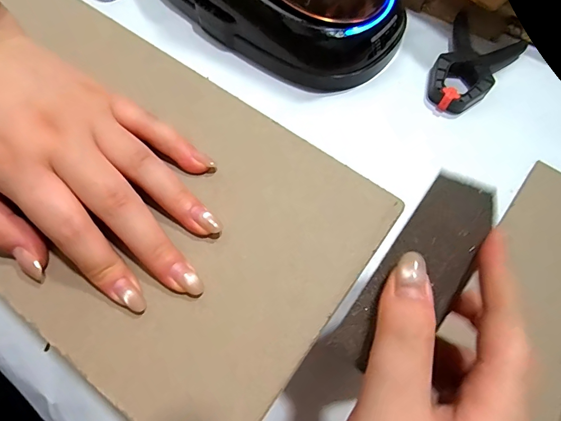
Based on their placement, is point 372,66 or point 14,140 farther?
point 372,66

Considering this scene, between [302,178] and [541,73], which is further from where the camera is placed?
[541,73]

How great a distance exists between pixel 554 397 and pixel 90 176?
1.094 ft

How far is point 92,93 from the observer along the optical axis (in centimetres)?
20.7

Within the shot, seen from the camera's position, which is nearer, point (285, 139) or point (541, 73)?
point (285, 139)

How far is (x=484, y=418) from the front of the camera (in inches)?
5.70

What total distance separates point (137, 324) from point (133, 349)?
0.011 m

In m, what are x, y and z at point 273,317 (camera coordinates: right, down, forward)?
(-0.003, 0.054, 0.189)

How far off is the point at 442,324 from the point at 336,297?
7.1cm

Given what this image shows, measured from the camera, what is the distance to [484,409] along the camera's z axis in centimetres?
14.7

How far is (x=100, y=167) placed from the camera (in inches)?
7.37

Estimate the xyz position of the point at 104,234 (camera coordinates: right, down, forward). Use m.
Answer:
(-0.086, 0.012, 0.184)

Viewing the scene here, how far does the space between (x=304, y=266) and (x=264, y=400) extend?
6.6 centimetres

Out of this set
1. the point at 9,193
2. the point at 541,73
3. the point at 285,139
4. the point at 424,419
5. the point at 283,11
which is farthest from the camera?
the point at 541,73

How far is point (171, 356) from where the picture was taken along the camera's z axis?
0.602 feet

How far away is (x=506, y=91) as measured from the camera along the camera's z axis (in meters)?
0.373

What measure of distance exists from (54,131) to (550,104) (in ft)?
1.392

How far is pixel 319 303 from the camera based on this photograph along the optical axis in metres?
0.191

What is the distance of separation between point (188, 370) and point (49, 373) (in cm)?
17.7

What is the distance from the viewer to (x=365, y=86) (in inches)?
14.85

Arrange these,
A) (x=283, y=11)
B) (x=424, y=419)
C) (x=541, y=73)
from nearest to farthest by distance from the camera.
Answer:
(x=424, y=419) → (x=283, y=11) → (x=541, y=73)

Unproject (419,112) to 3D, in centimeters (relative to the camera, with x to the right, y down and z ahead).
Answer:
(13.6, -9.6, 37.1)

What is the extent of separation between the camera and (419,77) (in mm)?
382
